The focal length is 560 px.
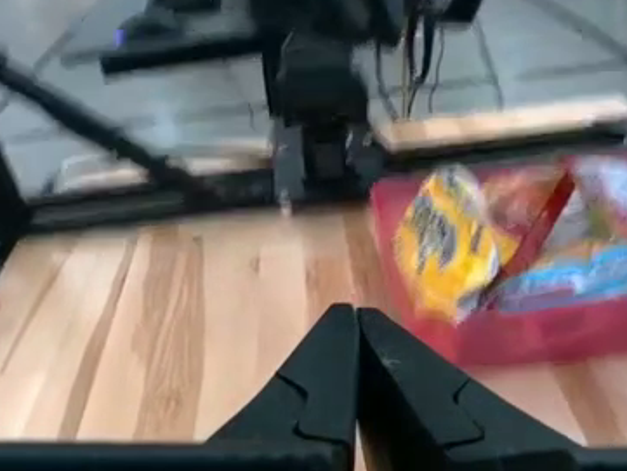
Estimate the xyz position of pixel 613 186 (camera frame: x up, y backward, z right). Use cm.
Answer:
(3.5, -40.8, 21.5)

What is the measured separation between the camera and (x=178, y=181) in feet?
2.042

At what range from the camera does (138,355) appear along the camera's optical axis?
473mm

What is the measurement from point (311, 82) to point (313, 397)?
1.689ft

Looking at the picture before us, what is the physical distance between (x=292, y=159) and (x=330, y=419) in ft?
1.955

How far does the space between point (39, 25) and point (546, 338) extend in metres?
4.226

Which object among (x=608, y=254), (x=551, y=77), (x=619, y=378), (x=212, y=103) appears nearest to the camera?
(x=608, y=254)

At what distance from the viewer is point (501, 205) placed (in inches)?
17.63

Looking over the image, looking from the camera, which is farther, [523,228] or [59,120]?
[59,120]

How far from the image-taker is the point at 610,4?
383.5 centimetres

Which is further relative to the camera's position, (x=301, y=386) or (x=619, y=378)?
(x=619, y=378)

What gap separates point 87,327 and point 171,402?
5.11 inches

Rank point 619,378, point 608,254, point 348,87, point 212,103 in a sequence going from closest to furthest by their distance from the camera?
point 608,254, point 619,378, point 348,87, point 212,103

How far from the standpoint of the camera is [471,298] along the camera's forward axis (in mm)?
384

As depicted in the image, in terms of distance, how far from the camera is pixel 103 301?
0.535m

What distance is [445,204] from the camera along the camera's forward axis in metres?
0.398

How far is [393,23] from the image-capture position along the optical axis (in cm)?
24.1

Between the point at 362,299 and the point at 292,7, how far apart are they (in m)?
0.291

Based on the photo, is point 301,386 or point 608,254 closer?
point 301,386

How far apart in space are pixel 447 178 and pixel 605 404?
0.191 meters

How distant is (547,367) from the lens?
0.423 m

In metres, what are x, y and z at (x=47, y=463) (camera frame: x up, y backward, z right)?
(-0.014, -0.034, -0.016)

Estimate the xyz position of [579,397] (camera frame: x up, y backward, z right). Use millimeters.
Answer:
(-114, -399, 187)
